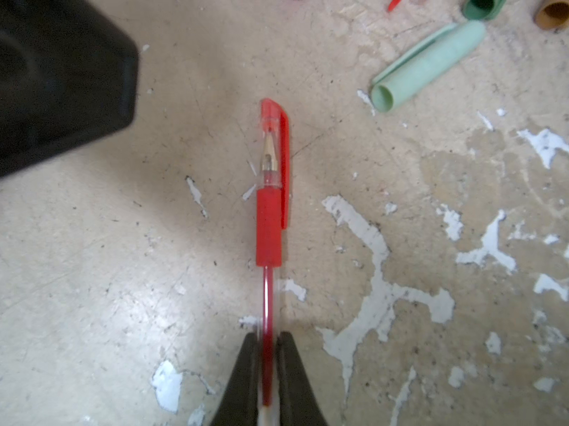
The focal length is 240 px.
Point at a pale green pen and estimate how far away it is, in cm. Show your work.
Pixel: (451, 43)
Edge pixels: (372, 102), (479, 21)
Apparent span = √((479 − 372)² + (102 − 21)²) = 134 px
Physical span ≈ 5.7 cm
Distance from the camera = focal length × physical span / apparent span = 240 × 5.7 / 134 = 10.2 cm
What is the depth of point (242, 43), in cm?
11.2
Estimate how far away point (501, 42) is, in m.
0.120
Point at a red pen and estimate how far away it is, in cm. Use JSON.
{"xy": [274, 179], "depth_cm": 9.9}
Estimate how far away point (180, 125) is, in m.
0.106
